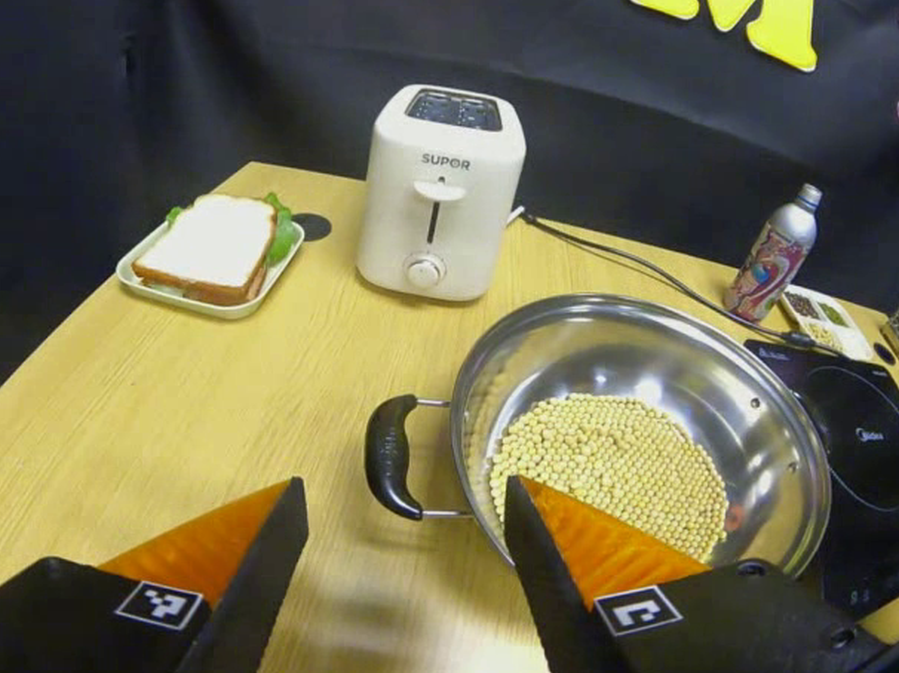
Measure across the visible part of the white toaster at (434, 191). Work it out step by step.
Physical size ≈ 11.2 cm
Edge pixels: (366, 180), (513, 204)
Apparent size = √((513 - 366)² + (204 - 180)²) = 149 px
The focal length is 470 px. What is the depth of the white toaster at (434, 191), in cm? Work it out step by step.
Distance from the camera = focal length · physical size / apparent size = 470 · 11.2 / 149 = 35.3 cm
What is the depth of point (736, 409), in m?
0.286
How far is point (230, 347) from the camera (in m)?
0.324
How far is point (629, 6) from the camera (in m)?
0.492
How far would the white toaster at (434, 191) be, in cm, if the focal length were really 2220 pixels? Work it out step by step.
Distance from the camera = focal length · physical size / apparent size = 2220 · 11.2 / 149 = 166.9 cm
